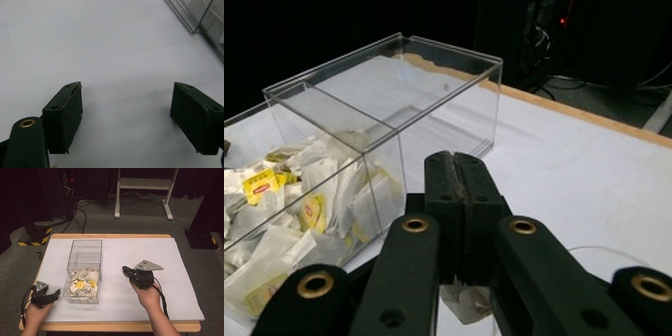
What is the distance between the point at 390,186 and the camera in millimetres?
254

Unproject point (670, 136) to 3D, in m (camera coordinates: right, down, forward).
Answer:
(1.069, -0.152, 1.531)

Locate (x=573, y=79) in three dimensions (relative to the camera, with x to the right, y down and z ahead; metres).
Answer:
(0.784, -0.560, 1.967)

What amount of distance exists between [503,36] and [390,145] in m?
1.407

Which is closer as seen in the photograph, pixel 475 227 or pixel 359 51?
pixel 475 227

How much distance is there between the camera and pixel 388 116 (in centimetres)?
43.3

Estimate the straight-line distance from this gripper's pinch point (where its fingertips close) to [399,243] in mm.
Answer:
49

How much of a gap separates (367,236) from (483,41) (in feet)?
4.592

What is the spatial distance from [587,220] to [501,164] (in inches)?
4.28

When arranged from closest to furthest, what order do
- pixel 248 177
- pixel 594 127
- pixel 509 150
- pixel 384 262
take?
1. pixel 384 262
2. pixel 248 177
3. pixel 509 150
4. pixel 594 127

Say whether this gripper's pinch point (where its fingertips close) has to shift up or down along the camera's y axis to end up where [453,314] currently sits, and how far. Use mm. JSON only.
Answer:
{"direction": "down", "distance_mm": 106}

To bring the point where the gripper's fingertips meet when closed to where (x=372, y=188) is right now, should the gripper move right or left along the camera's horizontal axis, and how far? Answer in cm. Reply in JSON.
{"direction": "left", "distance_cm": 6.1}

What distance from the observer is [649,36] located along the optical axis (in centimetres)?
148.0

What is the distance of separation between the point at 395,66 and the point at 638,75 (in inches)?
63.16

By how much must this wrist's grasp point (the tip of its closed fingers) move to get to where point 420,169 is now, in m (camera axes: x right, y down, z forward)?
(-0.026, -0.006, 0.167)

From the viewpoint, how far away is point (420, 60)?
385 millimetres

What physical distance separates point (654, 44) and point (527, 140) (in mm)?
1476

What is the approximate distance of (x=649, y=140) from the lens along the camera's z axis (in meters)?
0.415

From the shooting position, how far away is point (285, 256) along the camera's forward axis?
21.2 cm

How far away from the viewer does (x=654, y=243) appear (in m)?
0.284

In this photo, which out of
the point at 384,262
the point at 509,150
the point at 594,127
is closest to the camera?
the point at 384,262

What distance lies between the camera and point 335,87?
33.8cm

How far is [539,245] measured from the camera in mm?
67

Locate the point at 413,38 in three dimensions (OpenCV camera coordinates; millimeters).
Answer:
(-43, -161, 374)

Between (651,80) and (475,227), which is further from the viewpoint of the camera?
(651,80)

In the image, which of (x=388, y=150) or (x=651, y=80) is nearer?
(x=388, y=150)

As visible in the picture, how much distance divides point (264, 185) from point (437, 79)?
0.234 meters
